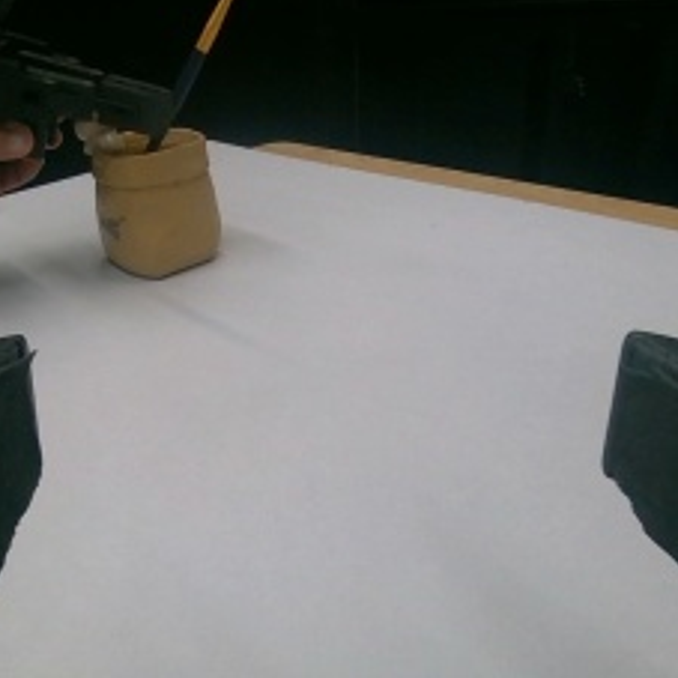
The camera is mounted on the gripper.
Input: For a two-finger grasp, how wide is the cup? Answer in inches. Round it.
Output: 3
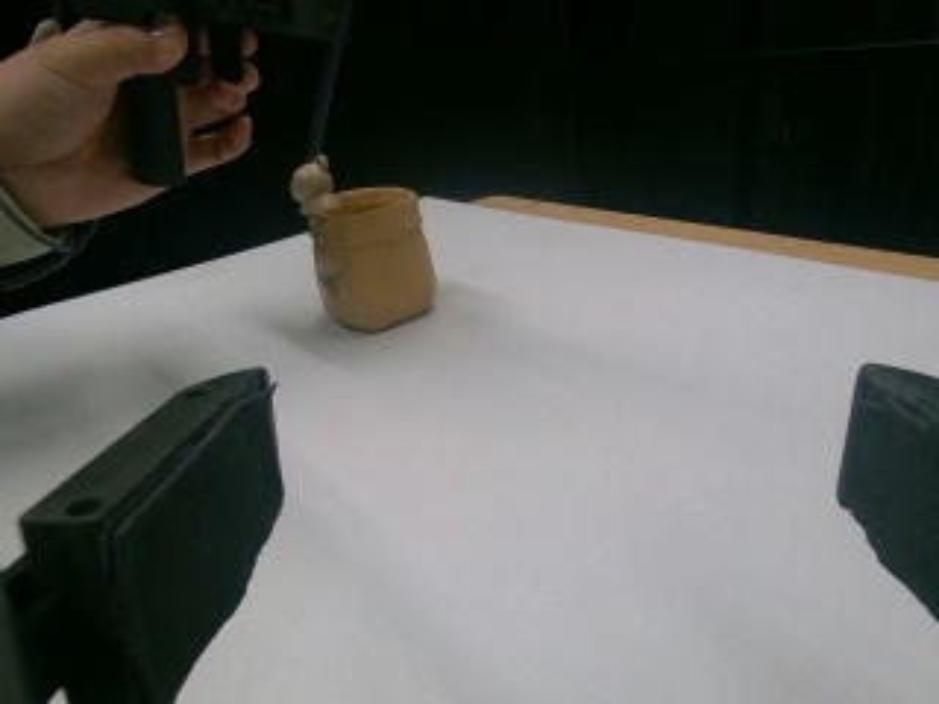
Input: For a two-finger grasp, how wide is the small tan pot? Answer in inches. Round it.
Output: 3
